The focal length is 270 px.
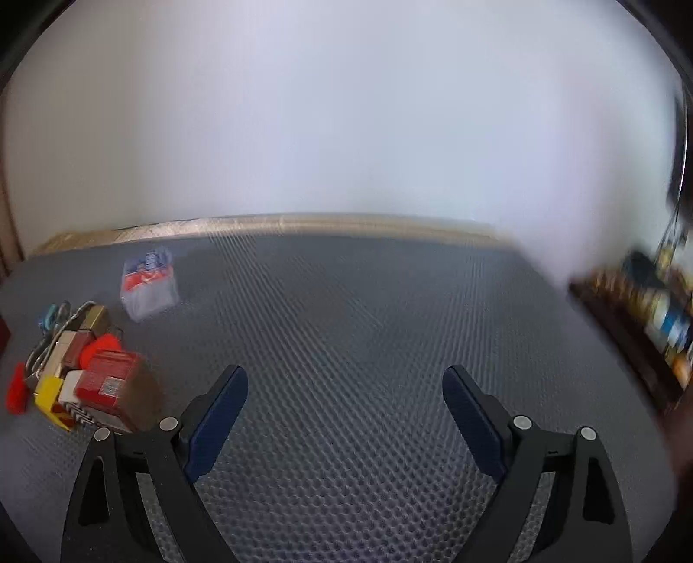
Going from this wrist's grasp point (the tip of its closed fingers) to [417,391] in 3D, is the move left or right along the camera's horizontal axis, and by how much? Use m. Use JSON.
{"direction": "right", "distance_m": 0.049}

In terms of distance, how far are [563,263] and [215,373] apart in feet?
2.442

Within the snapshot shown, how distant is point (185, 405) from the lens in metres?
0.146

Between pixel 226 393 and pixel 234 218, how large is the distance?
1.253ft

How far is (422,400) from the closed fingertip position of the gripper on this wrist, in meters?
0.073

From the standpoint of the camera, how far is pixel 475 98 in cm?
31.0

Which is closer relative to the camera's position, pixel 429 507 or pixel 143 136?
pixel 429 507

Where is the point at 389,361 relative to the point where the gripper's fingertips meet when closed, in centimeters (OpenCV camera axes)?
(3.2, 1.4, 6.4)

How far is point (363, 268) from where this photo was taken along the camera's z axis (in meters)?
0.295

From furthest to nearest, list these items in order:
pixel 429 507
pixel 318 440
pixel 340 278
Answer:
pixel 340 278, pixel 318 440, pixel 429 507

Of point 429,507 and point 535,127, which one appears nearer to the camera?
point 429,507

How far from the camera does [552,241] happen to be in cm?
47.1

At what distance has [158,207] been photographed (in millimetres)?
393

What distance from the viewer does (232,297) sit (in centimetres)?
24.1

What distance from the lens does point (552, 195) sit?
397mm

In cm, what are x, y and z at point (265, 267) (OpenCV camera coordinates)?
(-8.7, -2.9, 28.5)

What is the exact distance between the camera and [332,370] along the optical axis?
184 millimetres

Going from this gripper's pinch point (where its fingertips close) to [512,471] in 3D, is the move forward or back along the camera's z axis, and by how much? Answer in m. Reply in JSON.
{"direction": "back", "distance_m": 0.082}

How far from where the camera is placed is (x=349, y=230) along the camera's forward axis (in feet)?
1.229

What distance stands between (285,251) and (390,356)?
0.185 metres

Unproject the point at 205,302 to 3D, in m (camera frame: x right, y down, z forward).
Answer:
(-0.134, 0.009, 0.234)

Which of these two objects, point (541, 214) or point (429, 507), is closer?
point (429, 507)

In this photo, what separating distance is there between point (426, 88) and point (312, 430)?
453mm

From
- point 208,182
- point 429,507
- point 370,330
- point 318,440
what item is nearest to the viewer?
point 429,507

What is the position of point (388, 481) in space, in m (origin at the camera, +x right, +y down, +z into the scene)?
(0.024, 0.103, 0.120)

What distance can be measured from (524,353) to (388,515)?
184 mm

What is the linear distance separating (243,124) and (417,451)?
458 millimetres
